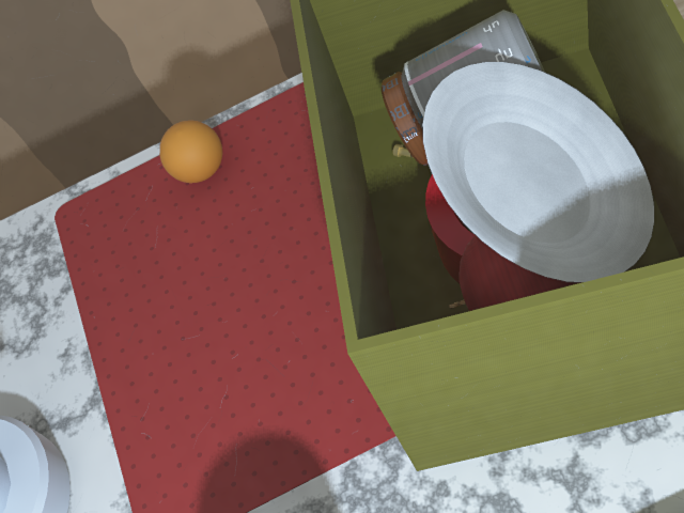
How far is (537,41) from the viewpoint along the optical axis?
2.140 ft

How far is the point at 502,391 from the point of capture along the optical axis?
45.0cm

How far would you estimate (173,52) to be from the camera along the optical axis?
3.570 ft

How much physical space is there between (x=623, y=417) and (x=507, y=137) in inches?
6.96

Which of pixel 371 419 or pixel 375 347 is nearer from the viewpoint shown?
pixel 375 347

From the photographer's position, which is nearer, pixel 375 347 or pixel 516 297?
pixel 375 347

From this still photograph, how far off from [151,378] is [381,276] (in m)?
0.18

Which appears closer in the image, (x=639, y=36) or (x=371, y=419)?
(x=639, y=36)

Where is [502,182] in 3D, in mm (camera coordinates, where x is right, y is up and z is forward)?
(87, 40, 469)

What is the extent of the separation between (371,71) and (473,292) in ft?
0.81

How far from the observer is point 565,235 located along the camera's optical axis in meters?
0.47

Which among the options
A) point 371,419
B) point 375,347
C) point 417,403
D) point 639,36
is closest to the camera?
point 375,347

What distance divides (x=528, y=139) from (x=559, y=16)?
187 millimetres

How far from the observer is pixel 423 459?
51.4 centimetres

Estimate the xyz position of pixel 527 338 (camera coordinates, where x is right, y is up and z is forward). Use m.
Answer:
(0.087, -0.038, 0.404)

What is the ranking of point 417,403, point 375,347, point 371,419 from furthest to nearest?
point 371,419 > point 417,403 > point 375,347

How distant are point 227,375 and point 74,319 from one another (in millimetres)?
145

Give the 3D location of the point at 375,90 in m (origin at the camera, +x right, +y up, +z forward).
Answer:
(0.026, 0.129, 0.671)

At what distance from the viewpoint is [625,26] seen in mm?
538

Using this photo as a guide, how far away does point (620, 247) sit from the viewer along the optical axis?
46.1 cm

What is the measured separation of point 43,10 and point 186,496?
649mm

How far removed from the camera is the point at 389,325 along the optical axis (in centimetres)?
54.4

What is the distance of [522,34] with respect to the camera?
1.710ft
